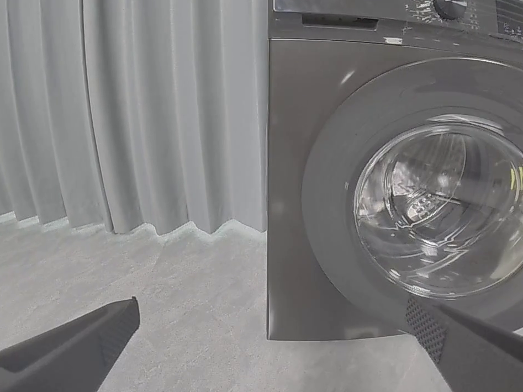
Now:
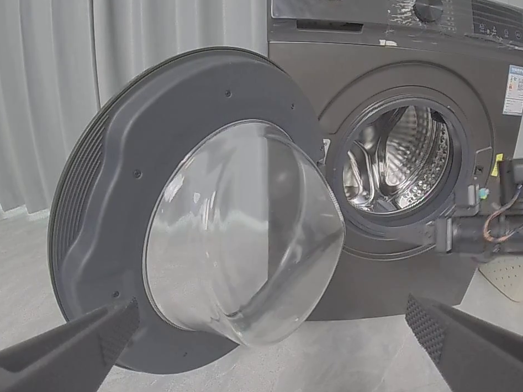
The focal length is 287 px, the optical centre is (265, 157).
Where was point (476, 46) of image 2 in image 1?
[499, 47]
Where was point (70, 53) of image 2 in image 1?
[60, 52]
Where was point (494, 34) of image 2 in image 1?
[519, 35]
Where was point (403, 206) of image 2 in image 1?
[412, 218]
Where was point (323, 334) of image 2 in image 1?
[326, 356]
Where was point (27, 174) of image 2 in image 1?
[17, 178]
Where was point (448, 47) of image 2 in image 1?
[470, 48]
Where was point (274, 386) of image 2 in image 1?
out of view
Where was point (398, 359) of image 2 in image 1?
[405, 381]
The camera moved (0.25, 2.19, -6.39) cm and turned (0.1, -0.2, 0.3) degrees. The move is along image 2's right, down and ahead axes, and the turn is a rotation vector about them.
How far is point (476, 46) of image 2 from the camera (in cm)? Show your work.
Same point in image 1: (499, 47)
Lens distortion: too large to triangulate
Estimated depth ≈ 47.4 cm
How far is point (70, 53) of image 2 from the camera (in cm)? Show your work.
Same point in image 1: (60, 52)
Lens distortion: too large to triangulate
Estimated depth ≈ 94.7 cm
